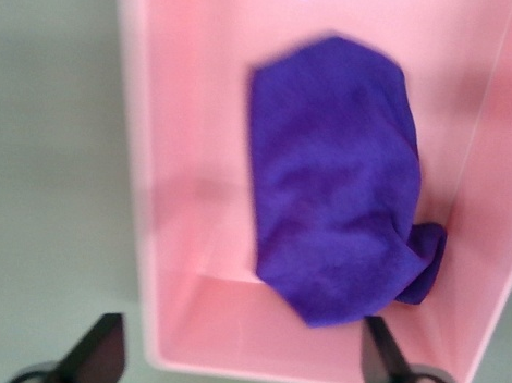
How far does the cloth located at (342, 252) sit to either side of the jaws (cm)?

right: 6.8

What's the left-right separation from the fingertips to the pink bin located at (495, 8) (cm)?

right: 16.2

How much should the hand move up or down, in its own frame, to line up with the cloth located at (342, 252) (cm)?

down: 2.8

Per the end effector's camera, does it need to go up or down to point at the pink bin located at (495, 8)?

up

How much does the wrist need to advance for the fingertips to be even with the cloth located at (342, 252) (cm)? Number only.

18.3

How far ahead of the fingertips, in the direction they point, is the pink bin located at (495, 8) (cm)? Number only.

14.0

